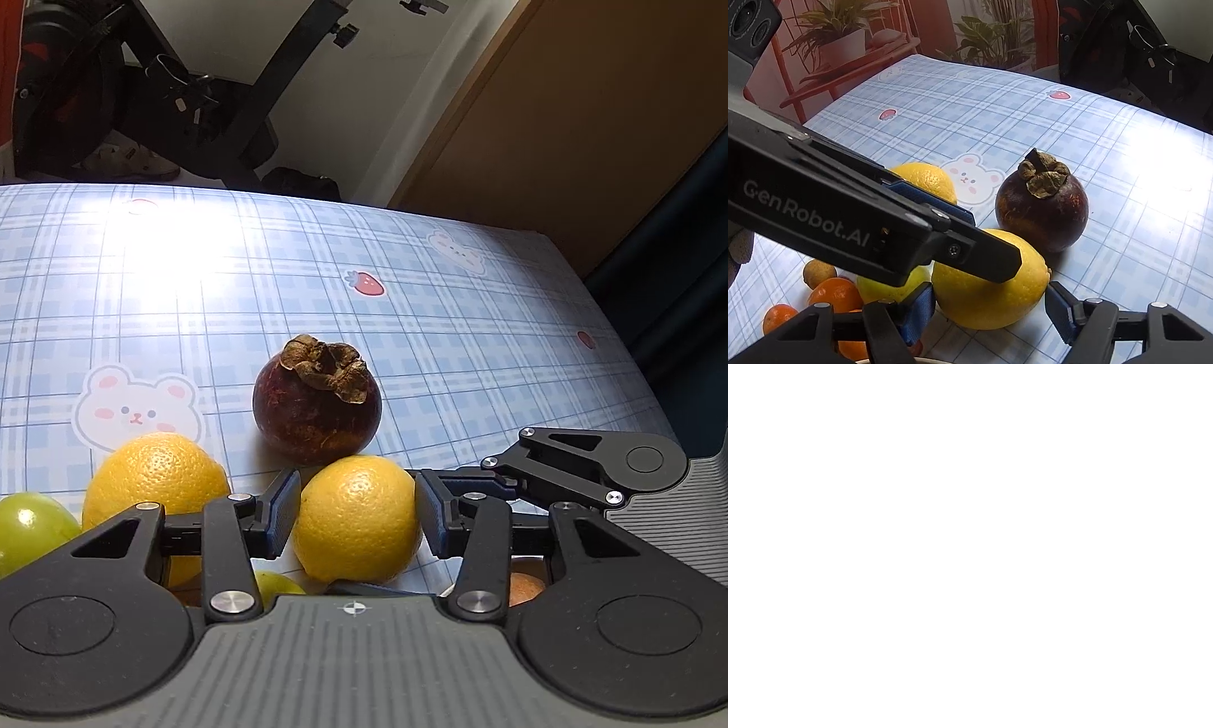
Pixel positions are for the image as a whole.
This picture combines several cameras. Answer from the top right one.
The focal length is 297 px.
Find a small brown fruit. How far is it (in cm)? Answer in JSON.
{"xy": [818, 273], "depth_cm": 19.2}
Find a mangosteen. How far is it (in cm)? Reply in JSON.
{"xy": [1042, 214], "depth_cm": 16.5}
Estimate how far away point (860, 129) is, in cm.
35.9
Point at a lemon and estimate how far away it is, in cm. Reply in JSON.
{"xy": [991, 297], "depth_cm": 12.4}
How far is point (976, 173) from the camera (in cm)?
26.4
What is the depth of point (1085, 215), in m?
0.175
